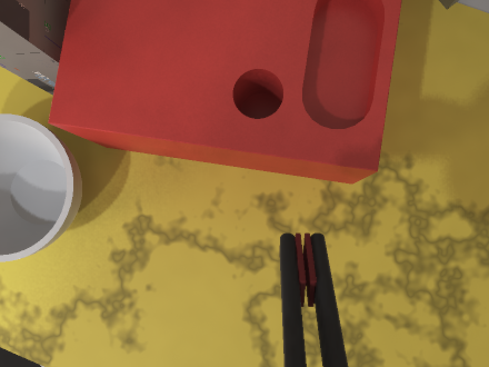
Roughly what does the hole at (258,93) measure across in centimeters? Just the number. 2.4
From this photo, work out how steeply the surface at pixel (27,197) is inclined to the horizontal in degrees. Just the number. 0
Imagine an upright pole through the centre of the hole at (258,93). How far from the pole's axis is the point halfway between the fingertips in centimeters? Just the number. 6.9
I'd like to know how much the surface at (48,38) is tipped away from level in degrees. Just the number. 90
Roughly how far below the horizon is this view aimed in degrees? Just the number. 82
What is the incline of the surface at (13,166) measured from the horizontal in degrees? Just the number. 52
